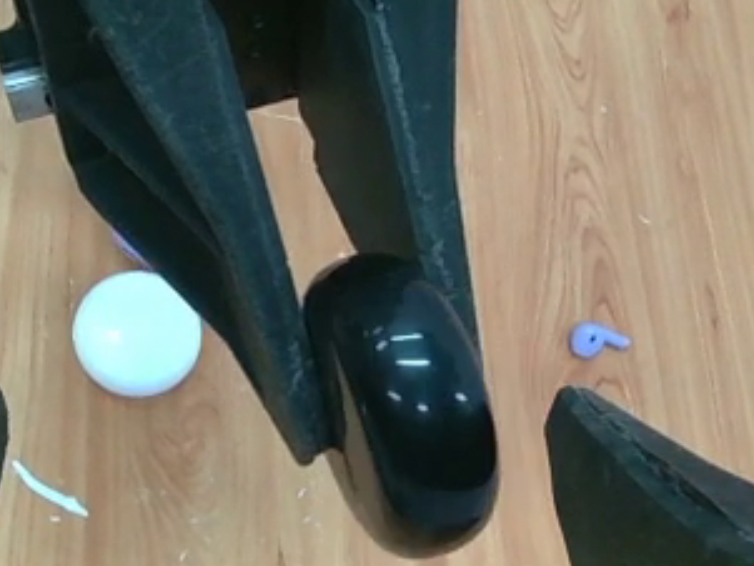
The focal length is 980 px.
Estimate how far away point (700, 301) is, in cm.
50.3
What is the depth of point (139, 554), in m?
0.367
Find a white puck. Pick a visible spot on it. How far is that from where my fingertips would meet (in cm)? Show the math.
Where the fingertips would meet: pixel (273, 412), depth ≈ 14.9 cm
White puck: pixel (136, 334), depth ≈ 37.4 cm
Forward = object depth - fingertip depth = 37.4 - 14.9 = 22.5 cm
Right of the fingertips ≈ -6.2 cm
Down from the fingertips ≈ 0.0 cm
Straight-line distance = √(forward² + right² + down²) = √(22.5² + (-6.2)² + 0.0²) = 23.3 cm
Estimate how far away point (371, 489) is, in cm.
14.6
